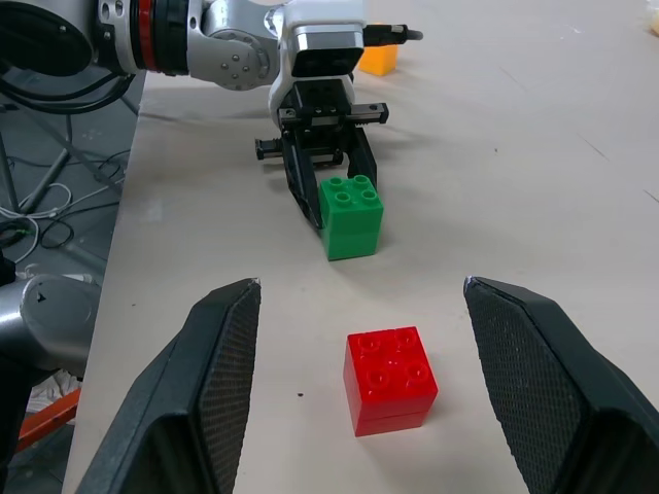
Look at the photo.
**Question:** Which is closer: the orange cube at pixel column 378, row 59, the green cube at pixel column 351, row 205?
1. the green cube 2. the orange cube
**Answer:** 1.

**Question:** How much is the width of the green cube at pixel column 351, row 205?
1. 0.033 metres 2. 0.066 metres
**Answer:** 1.

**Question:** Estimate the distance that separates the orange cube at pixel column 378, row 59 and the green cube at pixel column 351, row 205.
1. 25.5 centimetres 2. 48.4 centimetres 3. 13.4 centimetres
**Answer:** 1.

